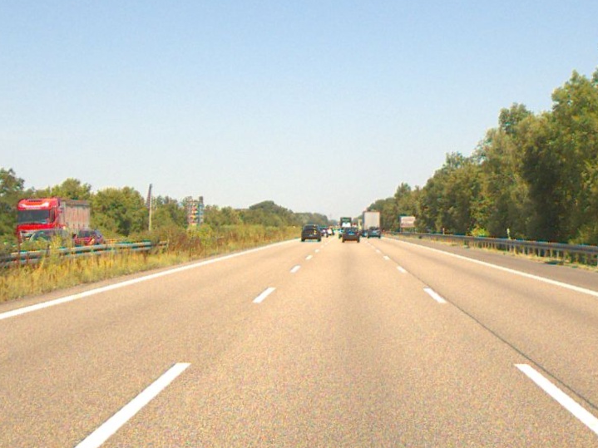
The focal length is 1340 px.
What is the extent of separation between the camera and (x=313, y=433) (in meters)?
9.88

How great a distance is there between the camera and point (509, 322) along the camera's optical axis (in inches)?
816

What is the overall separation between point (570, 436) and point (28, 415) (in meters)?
4.28

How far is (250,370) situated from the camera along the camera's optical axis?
14.2m

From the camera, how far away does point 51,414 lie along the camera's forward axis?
10.9 m

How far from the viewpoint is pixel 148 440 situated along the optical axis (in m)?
9.58

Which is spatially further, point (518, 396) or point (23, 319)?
point (23, 319)

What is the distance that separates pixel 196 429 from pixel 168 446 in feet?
2.61

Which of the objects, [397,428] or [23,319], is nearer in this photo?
[397,428]

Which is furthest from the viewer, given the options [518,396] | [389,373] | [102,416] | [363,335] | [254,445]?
[363,335]

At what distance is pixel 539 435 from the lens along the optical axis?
9638 millimetres

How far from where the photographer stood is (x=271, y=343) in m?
17.3

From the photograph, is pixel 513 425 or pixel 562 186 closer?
pixel 513 425

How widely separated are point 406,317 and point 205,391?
385 inches

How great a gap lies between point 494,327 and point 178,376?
747 cm

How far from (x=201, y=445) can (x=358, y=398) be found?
2737 mm

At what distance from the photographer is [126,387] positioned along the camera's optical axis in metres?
12.6

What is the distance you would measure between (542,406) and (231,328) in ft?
29.5

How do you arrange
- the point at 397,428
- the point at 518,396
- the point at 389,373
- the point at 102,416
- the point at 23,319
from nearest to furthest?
the point at 397,428
the point at 102,416
the point at 518,396
the point at 389,373
the point at 23,319

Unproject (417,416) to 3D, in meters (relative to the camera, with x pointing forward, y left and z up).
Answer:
(10.65, -0.95, -1.46)

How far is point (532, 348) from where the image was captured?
16564mm

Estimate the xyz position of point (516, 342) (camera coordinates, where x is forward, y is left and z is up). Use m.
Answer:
(17.36, -2.84, -1.47)

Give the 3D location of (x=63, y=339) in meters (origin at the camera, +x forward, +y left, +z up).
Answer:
(18.17, 3.14, -1.47)
